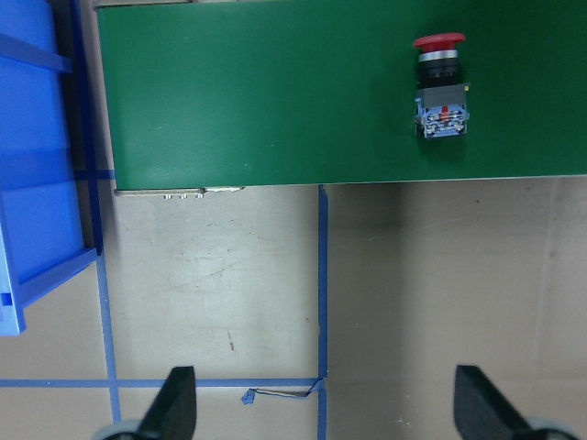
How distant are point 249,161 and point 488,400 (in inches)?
11.24

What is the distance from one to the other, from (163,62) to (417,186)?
0.883 feet

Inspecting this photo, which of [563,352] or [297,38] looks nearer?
[297,38]

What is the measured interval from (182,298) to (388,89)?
300 millimetres

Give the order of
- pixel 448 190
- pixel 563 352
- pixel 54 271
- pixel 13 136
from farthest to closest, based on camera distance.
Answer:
1. pixel 563 352
2. pixel 448 190
3. pixel 54 271
4. pixel 13 136

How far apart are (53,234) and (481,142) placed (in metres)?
0.392

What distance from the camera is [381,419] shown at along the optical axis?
1.618ft

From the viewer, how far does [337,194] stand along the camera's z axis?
0.442m

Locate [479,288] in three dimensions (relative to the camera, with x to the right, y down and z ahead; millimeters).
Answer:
(199, 72, 461)

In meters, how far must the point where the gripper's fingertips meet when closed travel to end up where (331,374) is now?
0.343

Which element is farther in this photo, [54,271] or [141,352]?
[141,352]

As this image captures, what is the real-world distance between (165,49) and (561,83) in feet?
1.088

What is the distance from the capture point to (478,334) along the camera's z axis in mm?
472

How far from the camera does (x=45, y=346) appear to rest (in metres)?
0.477

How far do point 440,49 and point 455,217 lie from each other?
0.180m

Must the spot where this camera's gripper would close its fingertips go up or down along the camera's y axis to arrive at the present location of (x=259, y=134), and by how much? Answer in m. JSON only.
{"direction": "up", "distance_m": 0.133}

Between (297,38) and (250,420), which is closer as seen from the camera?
(297,38)

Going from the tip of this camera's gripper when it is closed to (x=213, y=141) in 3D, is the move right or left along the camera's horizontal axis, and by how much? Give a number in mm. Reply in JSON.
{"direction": "left", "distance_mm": 84}

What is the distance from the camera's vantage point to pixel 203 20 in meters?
0.346

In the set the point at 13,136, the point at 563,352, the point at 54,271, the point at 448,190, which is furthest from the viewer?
the point at 563,352

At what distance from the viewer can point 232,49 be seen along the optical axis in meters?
0.351

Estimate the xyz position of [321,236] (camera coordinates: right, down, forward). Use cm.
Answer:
(2.7, 1.5, 45.1)

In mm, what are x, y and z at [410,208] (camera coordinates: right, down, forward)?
(120, -14, 445)

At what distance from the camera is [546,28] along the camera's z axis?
34.7 cm

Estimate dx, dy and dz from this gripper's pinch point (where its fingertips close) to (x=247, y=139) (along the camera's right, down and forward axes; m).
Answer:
(-0.054, -0.128, 0.206)

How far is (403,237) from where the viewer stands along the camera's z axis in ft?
1.479

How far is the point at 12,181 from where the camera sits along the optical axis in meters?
0.338
